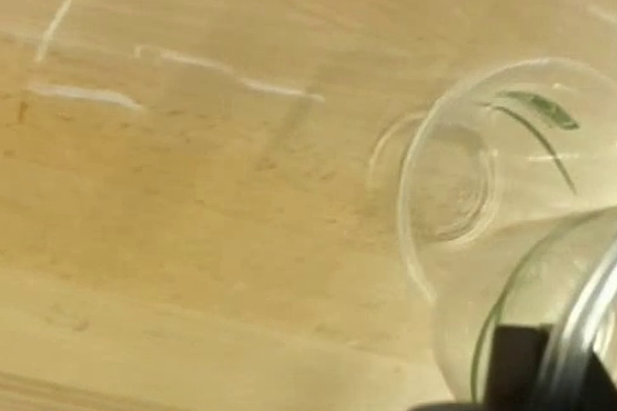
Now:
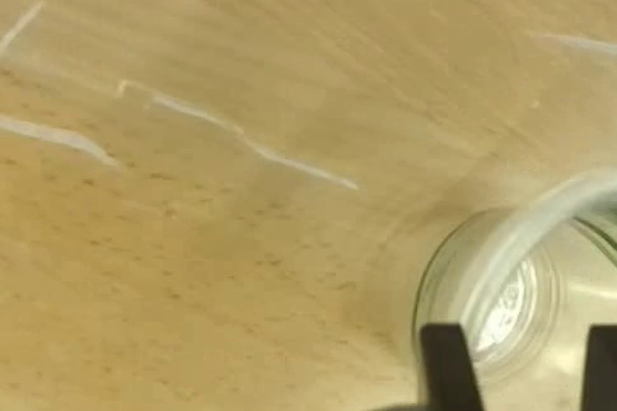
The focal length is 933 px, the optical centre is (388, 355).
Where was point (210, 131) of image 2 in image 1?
[208, 74]
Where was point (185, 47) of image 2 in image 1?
[179, 13]
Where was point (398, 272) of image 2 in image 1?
[367, 161]
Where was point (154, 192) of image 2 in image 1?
[174, 126]
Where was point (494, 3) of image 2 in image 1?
out of view
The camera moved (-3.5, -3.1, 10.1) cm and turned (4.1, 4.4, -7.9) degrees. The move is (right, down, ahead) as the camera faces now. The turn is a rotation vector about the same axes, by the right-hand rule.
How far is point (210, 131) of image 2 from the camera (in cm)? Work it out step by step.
Match in image 1: (208, 74)
Lens distortion: small
With the camera's turn undone = (208, 74) rotated by (-4.1, -4.4, 7.9) degrees = (173, 115)
Disparity in x = 173 − 210 = -37 px
Pixels from centre = 173 − 388 = -215 px
Depth = (focal length × move right − pixels from centre × move ahead) / disparity = (933 × (-3.5) − (-215) × 10.1) / (-37) = (-3265.5 − (-2171.5)) / (-37) = -1094 / (-37) = 29.6 cm
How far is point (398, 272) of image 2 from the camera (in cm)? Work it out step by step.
Match in image 1: (367, 161)
Lens distortion: small
With the camera's turn undone = (367, 161) rotated by (-4.1, -4.4, 7.9) degrees = (318, 223)
Disparity in x = 318 − 398 = -80 px
Pixels from centre = 318 − 388 = -70 px
Depth = (focal length × move right − pixels from centre × move ahead) / disparity = (933 × (-3.5) − (-70) × 10.1) / (-80) = (-3265.5 − (-707)) / (-80) = -2558.5 / (-80) = 32.0 cm
